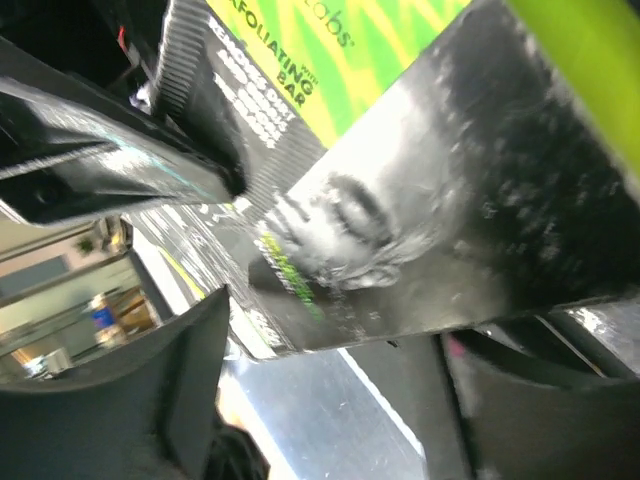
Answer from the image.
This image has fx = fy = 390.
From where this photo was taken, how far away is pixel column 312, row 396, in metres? 0.356
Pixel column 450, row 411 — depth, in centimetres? 8.8
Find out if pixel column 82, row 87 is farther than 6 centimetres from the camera Yep
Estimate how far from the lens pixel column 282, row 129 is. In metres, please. 0.089
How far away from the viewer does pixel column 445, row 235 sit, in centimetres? 7.6
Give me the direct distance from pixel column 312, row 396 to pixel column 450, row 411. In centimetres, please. 28.9
